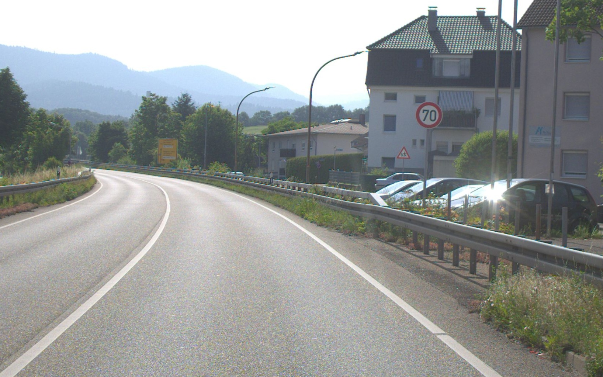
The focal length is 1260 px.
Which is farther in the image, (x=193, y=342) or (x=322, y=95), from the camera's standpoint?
(x=322, y=95)

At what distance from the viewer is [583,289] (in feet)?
36.9

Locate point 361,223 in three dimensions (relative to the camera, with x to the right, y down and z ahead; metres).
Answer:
(1.38, 0.78, 28.83)

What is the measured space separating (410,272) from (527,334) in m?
7.57

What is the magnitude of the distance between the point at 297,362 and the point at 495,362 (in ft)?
5.17

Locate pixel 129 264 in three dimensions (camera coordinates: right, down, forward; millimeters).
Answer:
(-2596, 1134, 19004)

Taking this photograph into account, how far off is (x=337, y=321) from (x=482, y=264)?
664 centimetres

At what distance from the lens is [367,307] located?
13925mm

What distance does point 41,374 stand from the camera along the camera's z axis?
29.9 ft

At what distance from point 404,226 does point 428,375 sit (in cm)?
1705

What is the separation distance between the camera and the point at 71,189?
52634 millimetres

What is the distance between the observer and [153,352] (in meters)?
10.3

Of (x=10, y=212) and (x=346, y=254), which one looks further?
(x=10, y=212)

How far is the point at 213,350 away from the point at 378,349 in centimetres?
139

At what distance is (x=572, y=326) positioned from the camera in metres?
10.3

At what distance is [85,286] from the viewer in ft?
51.0

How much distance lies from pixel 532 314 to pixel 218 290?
200 inches

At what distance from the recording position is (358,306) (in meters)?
14.0

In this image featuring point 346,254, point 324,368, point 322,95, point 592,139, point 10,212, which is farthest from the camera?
point 592,139

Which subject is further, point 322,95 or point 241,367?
point 322,95

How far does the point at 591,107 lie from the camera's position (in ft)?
190

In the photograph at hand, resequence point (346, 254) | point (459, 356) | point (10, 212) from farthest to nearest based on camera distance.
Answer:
point (10, 212), point (346, 254), point (459, 356)

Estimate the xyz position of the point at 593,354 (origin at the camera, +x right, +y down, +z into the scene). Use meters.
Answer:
(2.13, 1.20, 9.28)
